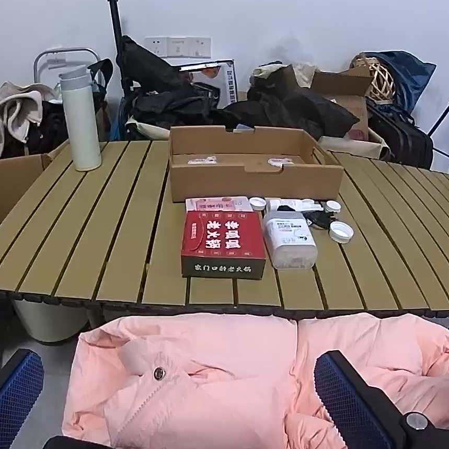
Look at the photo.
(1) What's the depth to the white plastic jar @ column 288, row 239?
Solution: 0.408 metres
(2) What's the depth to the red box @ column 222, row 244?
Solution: 0.413 metres
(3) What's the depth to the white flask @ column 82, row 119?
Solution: 0.590 metres
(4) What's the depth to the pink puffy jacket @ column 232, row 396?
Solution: 0.258 metres
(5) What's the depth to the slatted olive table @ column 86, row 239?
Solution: 0.483 metres
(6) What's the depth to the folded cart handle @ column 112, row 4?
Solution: 0.748 metres
